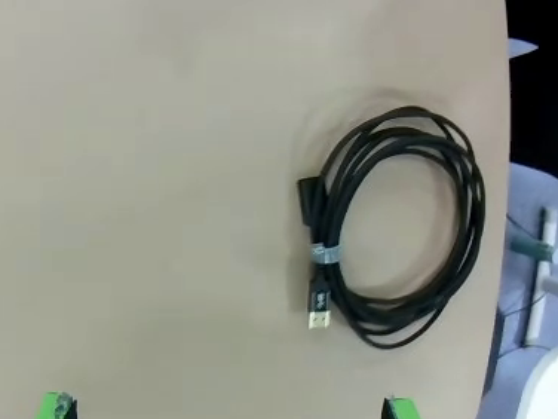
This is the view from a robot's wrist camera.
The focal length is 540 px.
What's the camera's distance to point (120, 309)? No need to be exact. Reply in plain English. I'd say 0.31 m.
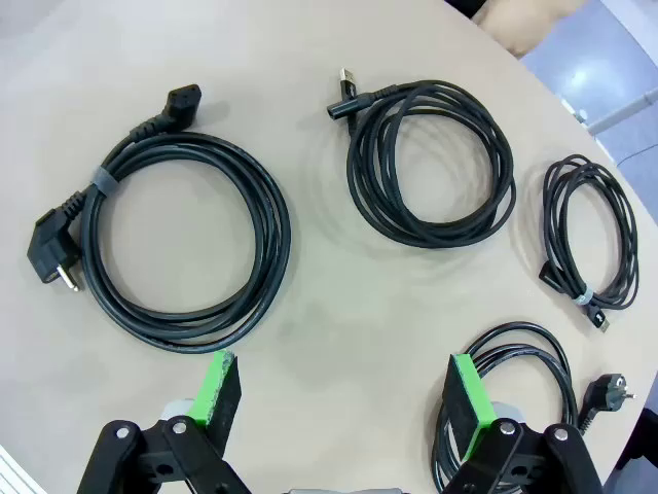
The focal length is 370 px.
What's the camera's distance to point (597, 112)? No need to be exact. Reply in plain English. I'd say 1.39 m.
